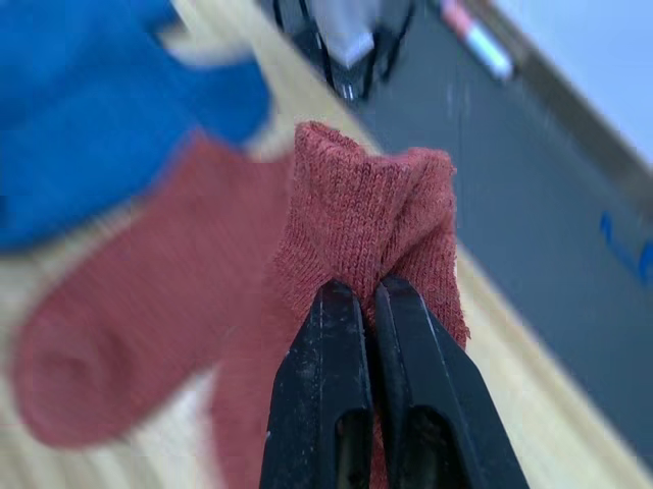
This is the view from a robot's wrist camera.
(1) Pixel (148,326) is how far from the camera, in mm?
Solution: 201 mm.
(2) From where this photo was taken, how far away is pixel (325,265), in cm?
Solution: 9.8 cm.
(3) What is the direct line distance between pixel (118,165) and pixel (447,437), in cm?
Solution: 21.7 cm.
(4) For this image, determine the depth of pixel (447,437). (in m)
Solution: 0.056 m.
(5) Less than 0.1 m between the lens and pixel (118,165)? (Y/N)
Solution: N.
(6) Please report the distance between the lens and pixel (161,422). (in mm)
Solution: 193 mm.
